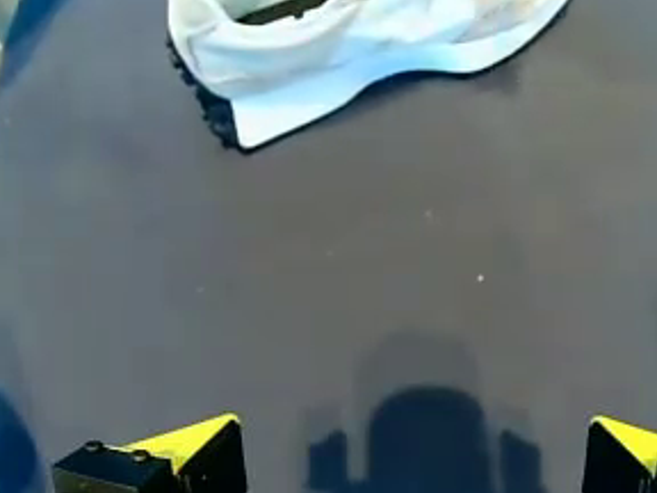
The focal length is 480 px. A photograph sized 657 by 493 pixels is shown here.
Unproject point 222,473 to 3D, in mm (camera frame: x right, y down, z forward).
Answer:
(-28, 54, 106)

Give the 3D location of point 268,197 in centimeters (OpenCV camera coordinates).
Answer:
(-3.8, -3.0, 29.7)

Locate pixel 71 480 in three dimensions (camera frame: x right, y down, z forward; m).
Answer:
(-0.051, 0.043, 0.075)

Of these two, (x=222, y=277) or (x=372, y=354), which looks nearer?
(x=372, y=354)

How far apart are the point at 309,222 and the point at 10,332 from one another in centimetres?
25.4

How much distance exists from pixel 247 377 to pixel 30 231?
0.716ft

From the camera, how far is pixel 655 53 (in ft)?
0.901

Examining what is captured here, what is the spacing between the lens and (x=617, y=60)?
10.96 inches

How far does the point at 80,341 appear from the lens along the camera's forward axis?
297mm

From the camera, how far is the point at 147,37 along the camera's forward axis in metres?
0.358

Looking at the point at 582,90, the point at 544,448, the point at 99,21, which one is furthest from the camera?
the point at 99,21

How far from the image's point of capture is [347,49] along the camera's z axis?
0.822 feet

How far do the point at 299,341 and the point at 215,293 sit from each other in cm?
6.1

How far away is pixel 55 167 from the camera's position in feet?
1.116

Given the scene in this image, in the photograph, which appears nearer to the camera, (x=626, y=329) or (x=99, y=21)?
(x=626, y=329)

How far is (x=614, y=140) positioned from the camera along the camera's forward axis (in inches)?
10.41

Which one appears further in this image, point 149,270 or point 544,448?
point 149,270

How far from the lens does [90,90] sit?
355mm

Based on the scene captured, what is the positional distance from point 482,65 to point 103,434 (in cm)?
34.5

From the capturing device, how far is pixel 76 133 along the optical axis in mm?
345

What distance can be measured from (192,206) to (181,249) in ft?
0.095

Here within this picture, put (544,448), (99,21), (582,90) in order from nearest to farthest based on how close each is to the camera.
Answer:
(544,448) < (582,90) < (99,21)

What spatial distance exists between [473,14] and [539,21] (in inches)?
2.26
